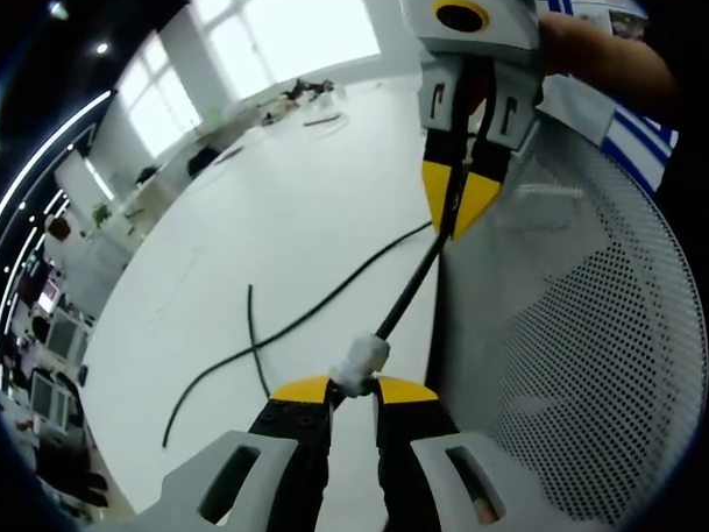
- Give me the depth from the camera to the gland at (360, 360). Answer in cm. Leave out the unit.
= 11.2
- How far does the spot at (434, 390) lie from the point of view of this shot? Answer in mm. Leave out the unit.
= 235
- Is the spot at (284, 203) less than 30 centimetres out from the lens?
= no
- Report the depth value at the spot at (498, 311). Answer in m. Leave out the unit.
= 0.263
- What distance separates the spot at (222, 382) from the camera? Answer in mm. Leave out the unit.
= 304
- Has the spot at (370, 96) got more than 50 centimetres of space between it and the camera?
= yes
